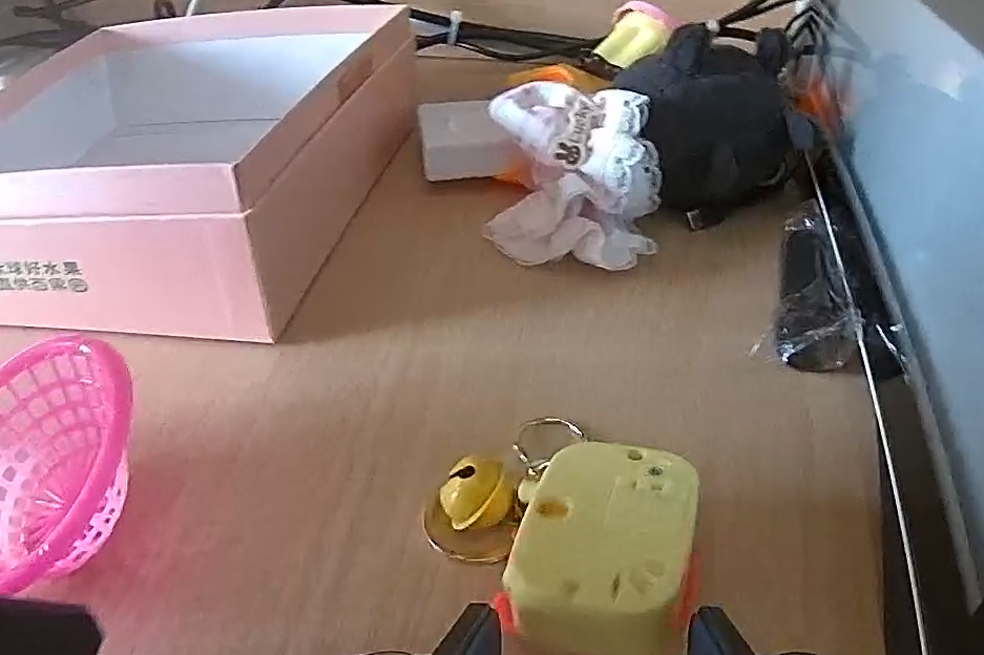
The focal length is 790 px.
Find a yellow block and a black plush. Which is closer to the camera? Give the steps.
Yellow block: at (600, 556), depth ~ 15.3 cm
Black plush: at (723, 121), depth ~ 29.9 cm
Depths: 15.3 < 29.9
Closer to the camera: yellow block
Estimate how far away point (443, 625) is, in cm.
18.4
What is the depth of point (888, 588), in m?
0.197
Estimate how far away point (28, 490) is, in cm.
19.1
